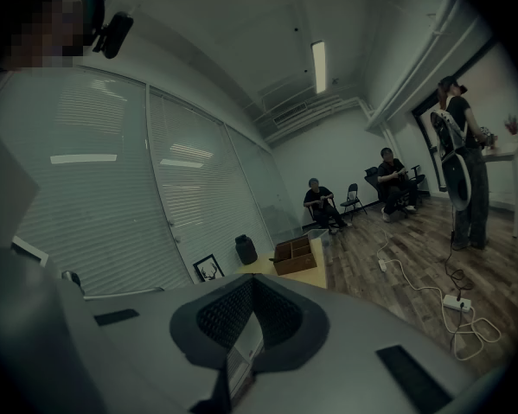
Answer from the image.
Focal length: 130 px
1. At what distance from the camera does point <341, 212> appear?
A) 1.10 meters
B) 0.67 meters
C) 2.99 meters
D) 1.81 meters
C
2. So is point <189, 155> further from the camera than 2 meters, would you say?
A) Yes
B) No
B
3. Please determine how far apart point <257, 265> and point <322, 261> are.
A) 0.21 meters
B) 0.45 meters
B
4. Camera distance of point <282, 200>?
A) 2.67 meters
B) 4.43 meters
A
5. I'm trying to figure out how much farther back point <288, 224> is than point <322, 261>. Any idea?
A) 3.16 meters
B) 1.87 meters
B
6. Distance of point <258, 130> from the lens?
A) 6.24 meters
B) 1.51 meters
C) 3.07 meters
C
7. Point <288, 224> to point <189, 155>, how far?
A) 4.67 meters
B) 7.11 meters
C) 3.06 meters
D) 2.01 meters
D
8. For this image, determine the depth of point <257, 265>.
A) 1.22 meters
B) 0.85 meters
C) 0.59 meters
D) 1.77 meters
B
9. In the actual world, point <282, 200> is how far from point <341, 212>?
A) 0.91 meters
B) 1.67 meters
B
